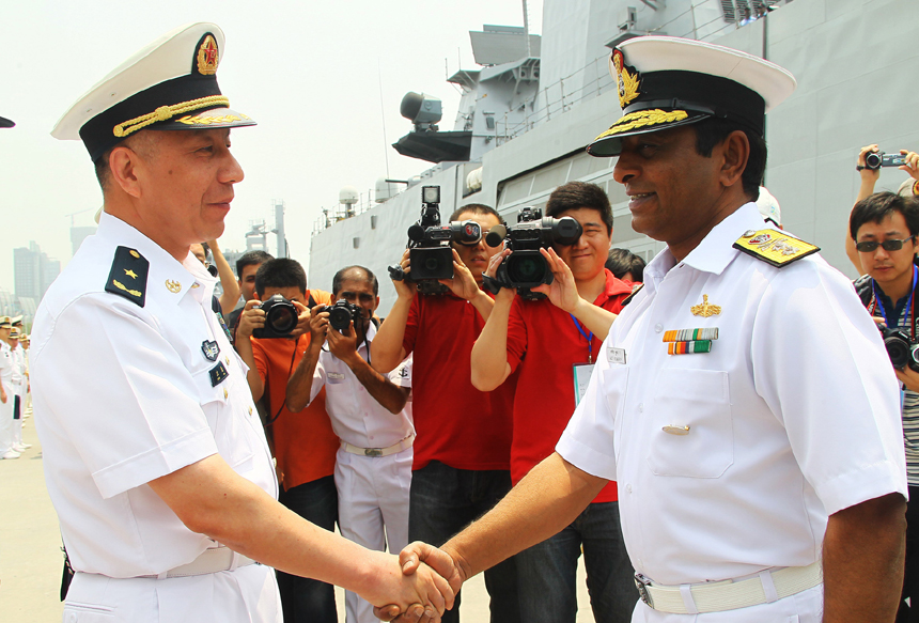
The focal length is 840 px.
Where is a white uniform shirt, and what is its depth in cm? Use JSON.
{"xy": [740, 411], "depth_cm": 100.9}
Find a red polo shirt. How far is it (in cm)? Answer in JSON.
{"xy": [550, 373], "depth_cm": 176.4}
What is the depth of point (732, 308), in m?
1.035
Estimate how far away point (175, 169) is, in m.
1.177
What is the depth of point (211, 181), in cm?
121.2
